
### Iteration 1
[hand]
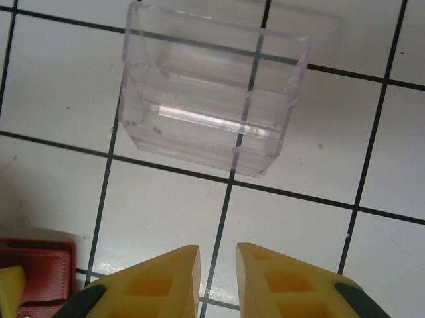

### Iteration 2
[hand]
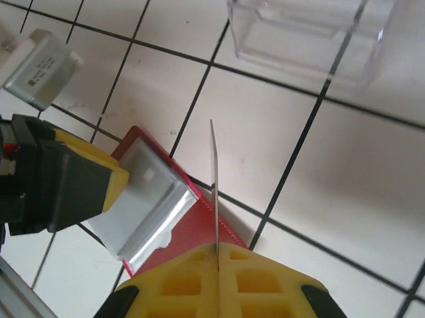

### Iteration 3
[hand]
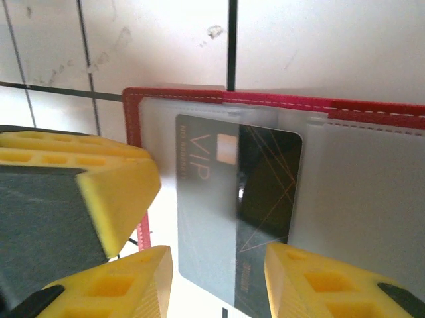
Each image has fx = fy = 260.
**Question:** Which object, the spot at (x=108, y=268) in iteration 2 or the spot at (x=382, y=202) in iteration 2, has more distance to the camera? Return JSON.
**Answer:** {"estimate": "spot at (x=108, y=268) in iteration 2"}

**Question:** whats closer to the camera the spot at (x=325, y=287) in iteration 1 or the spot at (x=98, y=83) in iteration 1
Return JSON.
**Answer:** {"estimate": "spot at (x=325, y=287) in iteration 1"}

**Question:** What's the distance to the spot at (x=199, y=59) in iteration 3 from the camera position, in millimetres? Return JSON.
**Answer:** {"estimate_mm": 109}

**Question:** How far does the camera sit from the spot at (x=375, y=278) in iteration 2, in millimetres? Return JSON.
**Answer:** {"estimate_mm": 169}

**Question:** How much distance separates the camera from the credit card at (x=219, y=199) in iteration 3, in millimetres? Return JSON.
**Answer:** {"estimate_mm": 111}

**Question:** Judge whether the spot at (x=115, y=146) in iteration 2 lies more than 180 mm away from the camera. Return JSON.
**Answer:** {"estimate": true}

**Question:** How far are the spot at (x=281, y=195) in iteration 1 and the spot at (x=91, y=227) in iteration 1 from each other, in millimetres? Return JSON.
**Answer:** {"estimate_mm": 157}

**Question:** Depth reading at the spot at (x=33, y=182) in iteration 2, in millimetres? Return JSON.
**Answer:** {"estimate_mm": 161}

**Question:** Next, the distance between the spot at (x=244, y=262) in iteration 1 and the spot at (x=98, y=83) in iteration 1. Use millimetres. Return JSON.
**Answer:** {"estimate_mm": 192}

